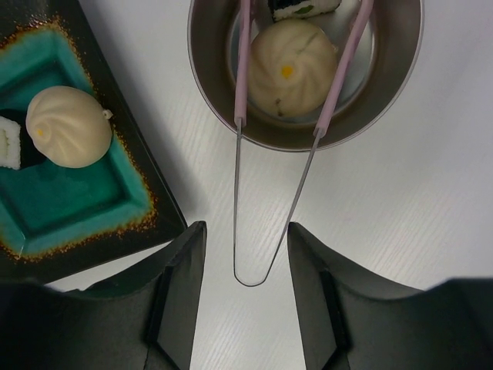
Please check if the fingers are aligned to the lunch box at 209,75 within 20 millimetres. True or false?
=> false
